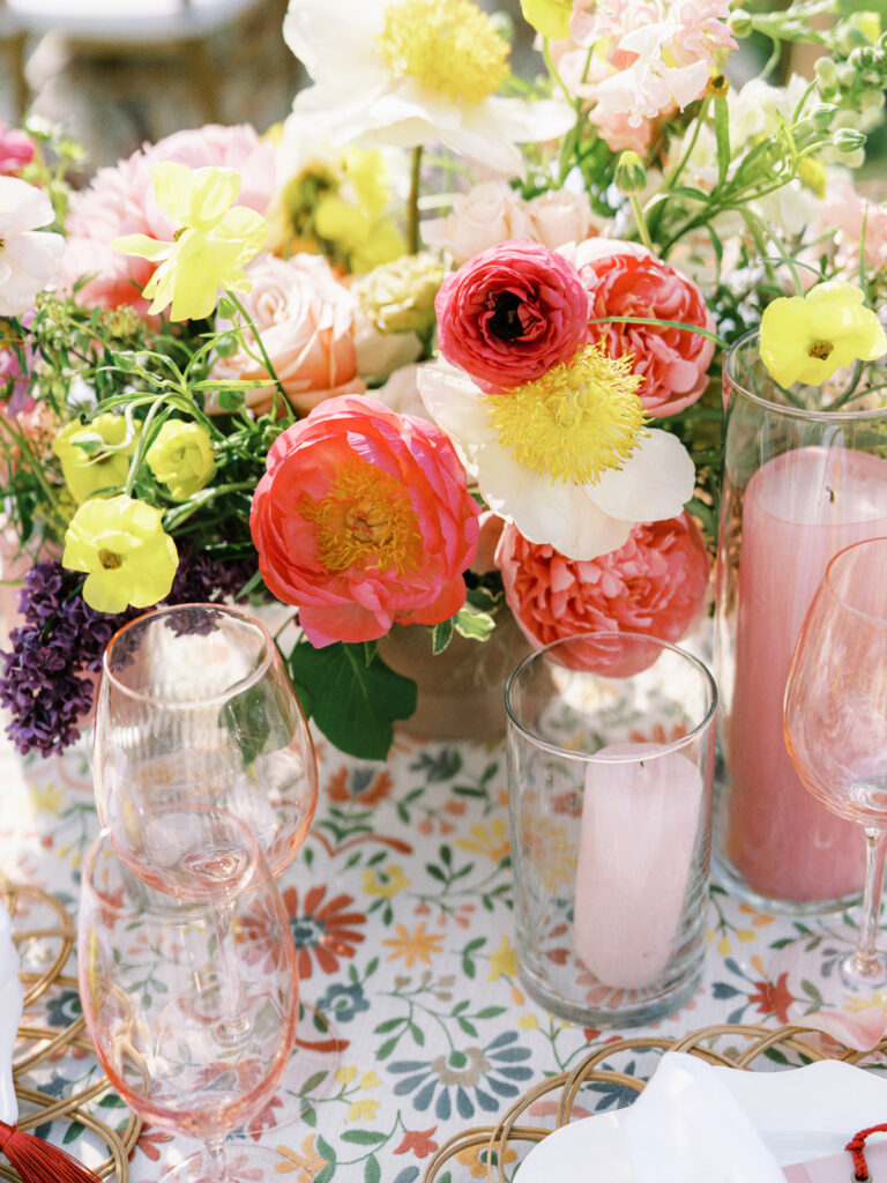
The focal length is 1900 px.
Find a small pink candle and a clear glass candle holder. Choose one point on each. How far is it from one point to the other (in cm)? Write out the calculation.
Small pink candle: at (635, 861), depth ≈ 74.2 cm
Clear glass candle holder: at (611, 825), depth ≈ 73.7 cm
Gap in the image plane ≈ 1.8 cm
Depth gap = 74.2 − 73.7 = 0.5 cm
Straight-line distance = √(gap in the image plane² + depth gap²) = √(1.8² + 0.5²) = 1.9 cm
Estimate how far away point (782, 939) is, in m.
0.80
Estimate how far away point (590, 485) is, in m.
0.73
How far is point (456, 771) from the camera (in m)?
0.90
